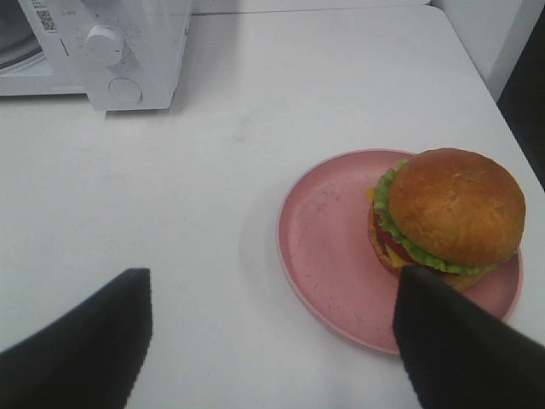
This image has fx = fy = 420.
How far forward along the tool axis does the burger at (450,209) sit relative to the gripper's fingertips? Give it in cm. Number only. 15.9
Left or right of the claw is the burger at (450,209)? right
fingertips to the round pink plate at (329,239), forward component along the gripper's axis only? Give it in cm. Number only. 25.1
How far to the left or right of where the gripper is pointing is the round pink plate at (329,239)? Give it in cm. 5.8 right
